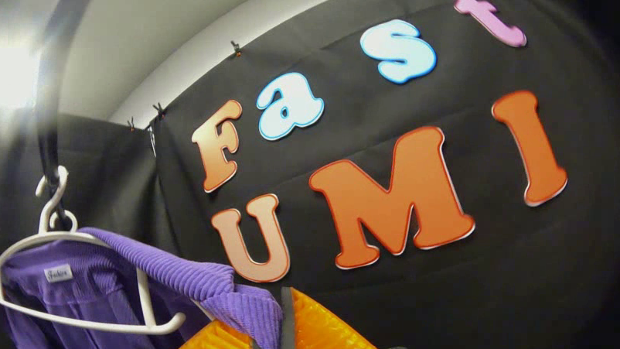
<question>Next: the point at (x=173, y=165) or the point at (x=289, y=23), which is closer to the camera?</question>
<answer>the point at (x=289, y=23)</answer>
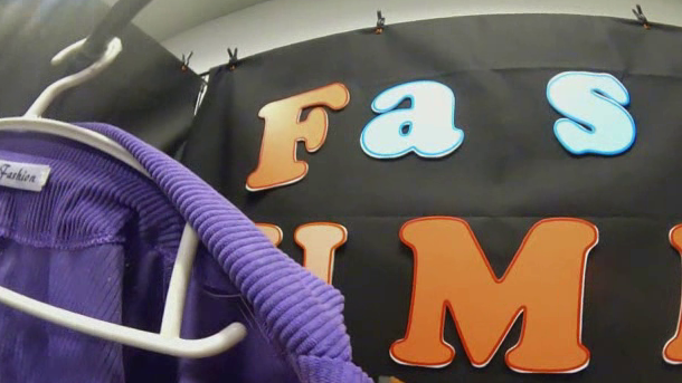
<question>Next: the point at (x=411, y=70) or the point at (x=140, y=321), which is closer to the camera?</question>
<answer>the point at (x=140, y=321)</answer>
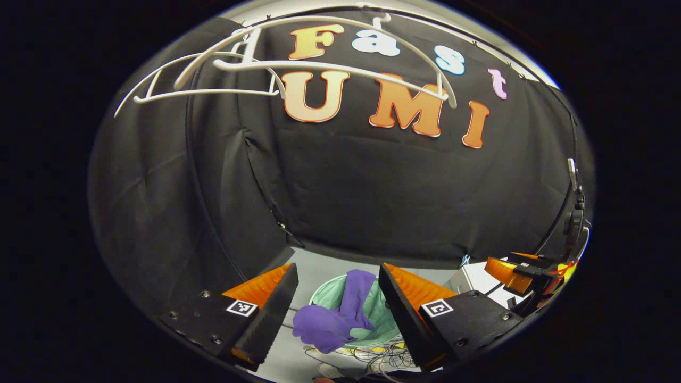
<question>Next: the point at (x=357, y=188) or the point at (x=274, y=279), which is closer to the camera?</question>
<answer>the point at (x=274, y=279)</answer>
